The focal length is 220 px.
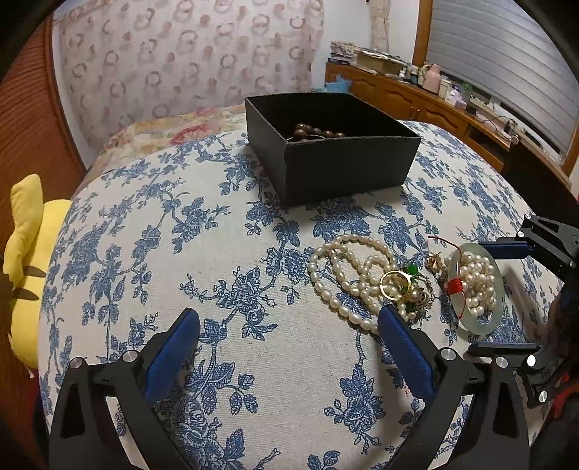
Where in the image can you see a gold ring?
(395, 286)

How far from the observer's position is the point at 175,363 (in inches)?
3.03

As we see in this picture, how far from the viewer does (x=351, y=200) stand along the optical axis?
0.587 ft

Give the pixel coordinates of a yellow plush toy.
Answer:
(25, 260)

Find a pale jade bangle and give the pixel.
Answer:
(498,307)

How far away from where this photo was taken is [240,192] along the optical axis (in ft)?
0.594

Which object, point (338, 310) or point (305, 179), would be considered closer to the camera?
point (338, 310)

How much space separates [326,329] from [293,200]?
94 mm

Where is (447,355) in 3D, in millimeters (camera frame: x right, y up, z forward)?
(60, -42, 61)

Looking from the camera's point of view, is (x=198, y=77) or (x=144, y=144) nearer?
(x=144, y=144)

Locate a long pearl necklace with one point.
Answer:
[343,311]

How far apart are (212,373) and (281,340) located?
4.1cm

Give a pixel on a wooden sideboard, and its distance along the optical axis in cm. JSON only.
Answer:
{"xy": [434, 105], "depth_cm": 95.8}

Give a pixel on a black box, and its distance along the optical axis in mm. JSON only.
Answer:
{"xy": [340, 163], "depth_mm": 148}

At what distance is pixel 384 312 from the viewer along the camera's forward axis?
102mm

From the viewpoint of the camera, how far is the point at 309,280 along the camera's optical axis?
13.3cm

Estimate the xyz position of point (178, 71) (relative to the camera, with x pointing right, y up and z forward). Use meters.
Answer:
(-0.900, 1.421, 1.220)

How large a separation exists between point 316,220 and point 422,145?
25.2 centimetres

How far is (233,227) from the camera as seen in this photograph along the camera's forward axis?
0.157 m

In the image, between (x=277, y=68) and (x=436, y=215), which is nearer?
(x=436, y=215)

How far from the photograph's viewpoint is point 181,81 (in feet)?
4.274

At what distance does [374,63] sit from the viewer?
1200 mm

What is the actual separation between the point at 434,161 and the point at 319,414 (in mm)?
316
